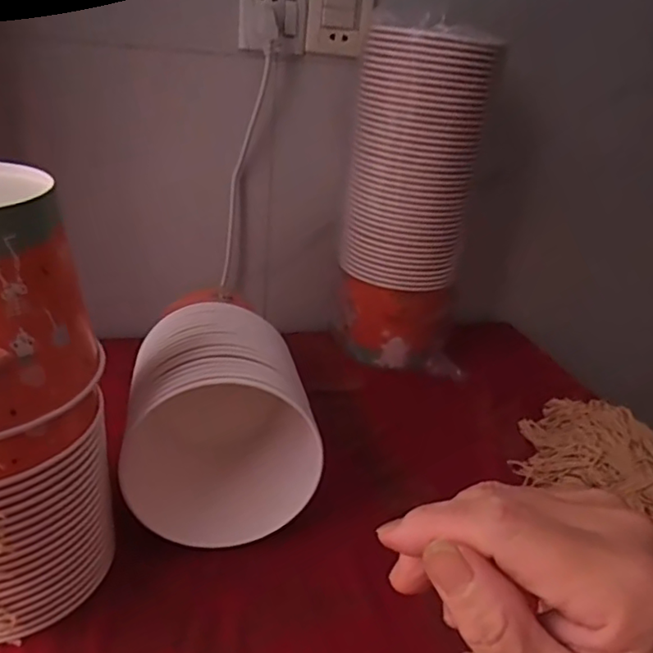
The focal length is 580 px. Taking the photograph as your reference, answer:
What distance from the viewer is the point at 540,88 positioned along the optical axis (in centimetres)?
69.9

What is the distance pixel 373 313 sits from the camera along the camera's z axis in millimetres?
805

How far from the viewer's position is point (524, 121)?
760mm

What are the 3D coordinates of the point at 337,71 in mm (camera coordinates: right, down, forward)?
(15, -334, 764)

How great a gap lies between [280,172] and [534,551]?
72.4 cm

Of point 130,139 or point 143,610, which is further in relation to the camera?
point 130,139

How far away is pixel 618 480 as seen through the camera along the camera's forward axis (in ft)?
1.91

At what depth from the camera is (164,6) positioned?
0.72 m

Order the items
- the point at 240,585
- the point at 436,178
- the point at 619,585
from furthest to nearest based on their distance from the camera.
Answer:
the point at 436,178 → the point at 240,585 → the point at 619,585

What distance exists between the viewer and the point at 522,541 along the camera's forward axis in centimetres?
17.6

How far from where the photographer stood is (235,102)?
76.4cm

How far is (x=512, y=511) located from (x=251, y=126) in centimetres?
69.5

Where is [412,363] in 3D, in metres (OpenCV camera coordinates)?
(0.120, 0.051, 0.816)

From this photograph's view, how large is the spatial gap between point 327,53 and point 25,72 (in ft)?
1.25

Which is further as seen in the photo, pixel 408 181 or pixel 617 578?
pixel 408 181

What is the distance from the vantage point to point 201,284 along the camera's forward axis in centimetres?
83.8

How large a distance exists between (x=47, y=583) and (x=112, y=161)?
0.56 meters

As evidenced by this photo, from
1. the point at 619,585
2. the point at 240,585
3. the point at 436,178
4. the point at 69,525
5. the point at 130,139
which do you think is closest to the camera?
the point at 619,585

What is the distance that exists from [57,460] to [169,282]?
0.46 meters

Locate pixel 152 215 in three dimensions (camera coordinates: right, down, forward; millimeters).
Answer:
(-242, -155, 810)

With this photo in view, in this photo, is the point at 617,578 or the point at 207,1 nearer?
the point at 617,578

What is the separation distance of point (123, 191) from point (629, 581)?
0.77 metres

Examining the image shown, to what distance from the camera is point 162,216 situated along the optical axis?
813 mm
